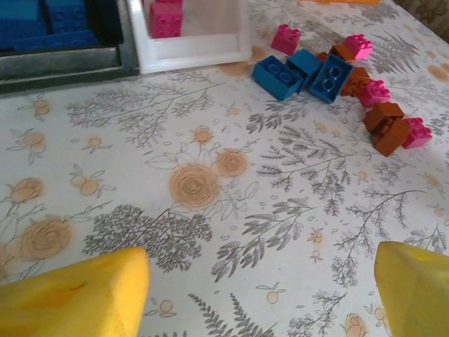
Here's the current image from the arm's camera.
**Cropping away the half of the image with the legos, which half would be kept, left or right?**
left

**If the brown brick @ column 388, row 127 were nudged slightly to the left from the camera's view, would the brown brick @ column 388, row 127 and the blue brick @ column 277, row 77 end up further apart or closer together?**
closer together

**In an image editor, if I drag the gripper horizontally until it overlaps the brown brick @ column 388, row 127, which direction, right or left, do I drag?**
right

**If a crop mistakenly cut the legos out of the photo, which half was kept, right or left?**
left

